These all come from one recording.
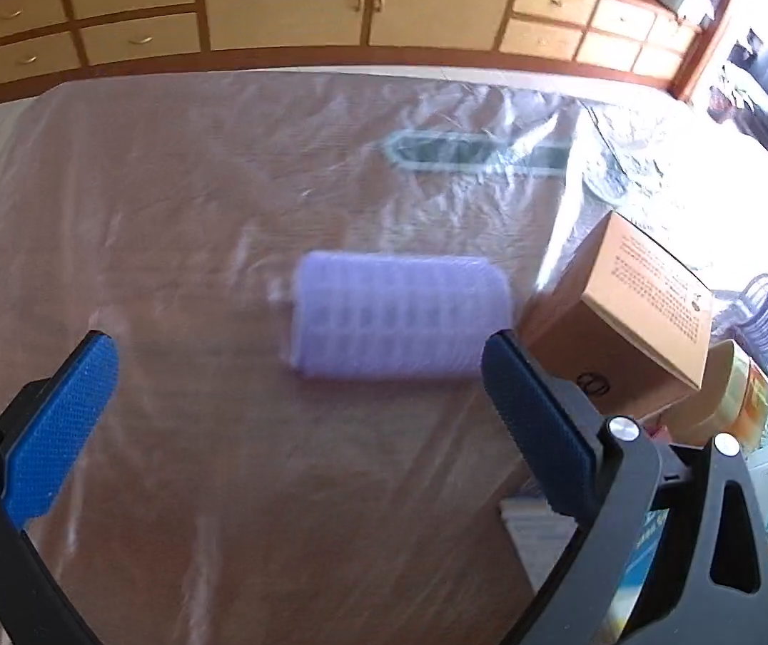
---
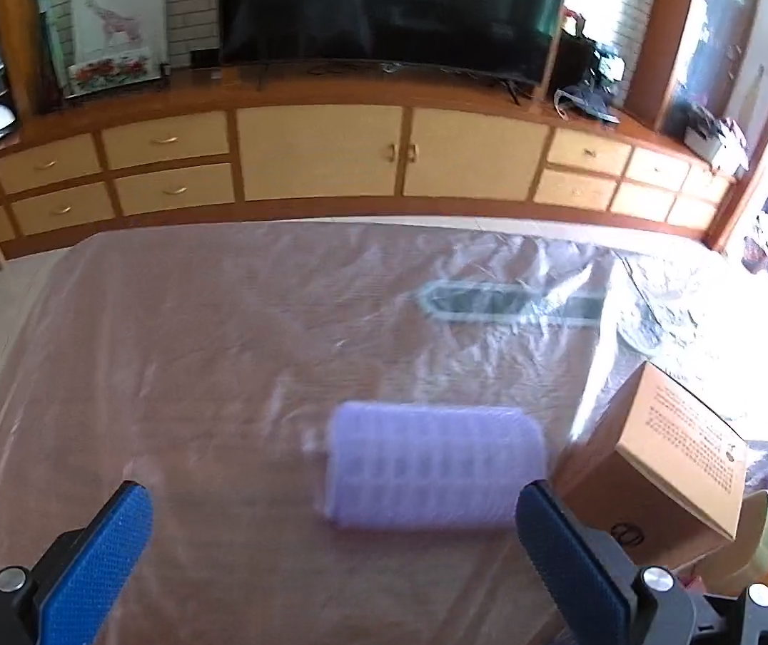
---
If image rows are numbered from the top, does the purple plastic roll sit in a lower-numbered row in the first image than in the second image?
yes
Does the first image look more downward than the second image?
yes
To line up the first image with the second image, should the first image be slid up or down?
down
